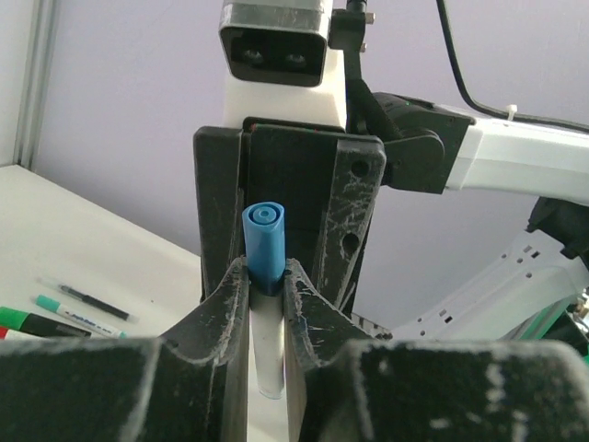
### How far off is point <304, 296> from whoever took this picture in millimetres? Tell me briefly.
Estimated at 107 millimetres.

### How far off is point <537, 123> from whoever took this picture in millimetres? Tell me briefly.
Estimated at 330 millimetres.

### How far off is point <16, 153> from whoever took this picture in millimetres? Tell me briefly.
Estimated at 772 millimetres.

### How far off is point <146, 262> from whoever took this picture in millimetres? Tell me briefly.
Estimated at 650 millimetres.

